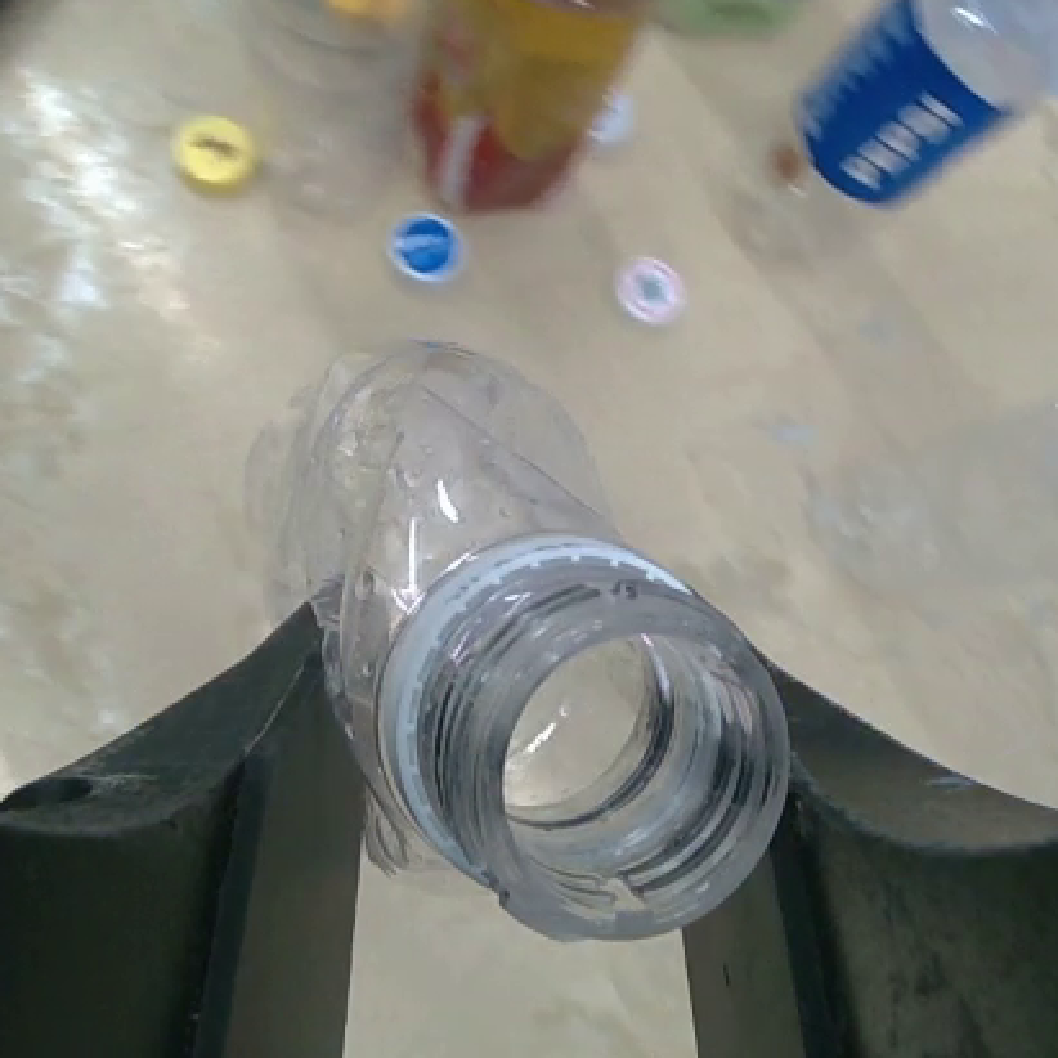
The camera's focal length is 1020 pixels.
**Question:** If x-coordinates increased from the right edge toward the left edge, would the yellow cap at (214, 150) have a lower x-coordinate than the blue cap at (426, 248)?
**Answer:** no

**Question:** If the blue cap at (426, 248) is going to bump into the yellow cap at (214, 150) by moving sideways, it has to move which way in the picture, left or right?
**Answer:** left

